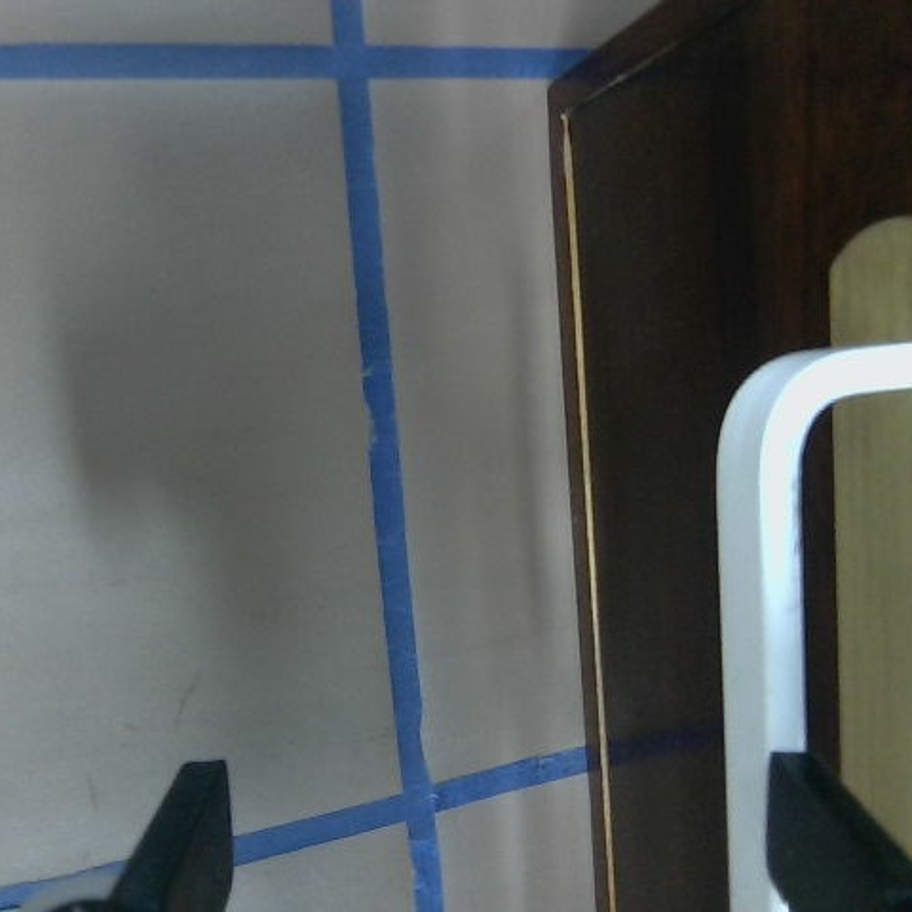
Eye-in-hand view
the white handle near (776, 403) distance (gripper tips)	0.082 m
